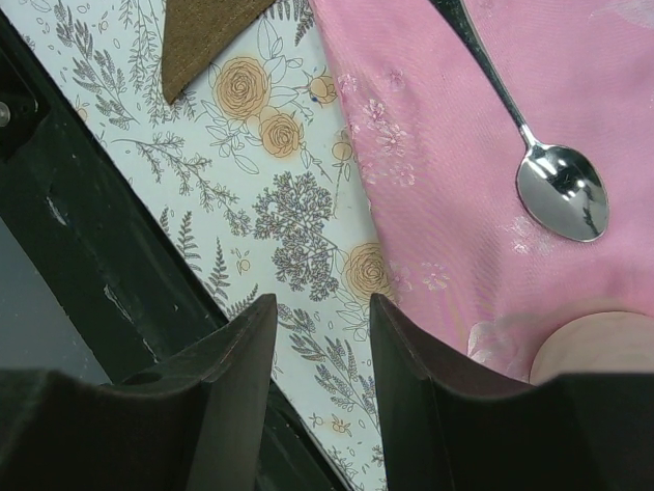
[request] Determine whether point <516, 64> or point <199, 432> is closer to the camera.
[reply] point <199, 432>
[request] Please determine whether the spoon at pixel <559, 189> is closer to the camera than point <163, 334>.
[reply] yes
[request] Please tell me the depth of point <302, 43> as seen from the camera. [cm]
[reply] 24.8 cm
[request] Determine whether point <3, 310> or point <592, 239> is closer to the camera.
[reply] point <592, 239>
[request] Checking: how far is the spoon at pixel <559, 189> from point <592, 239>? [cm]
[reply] 2.9 cm
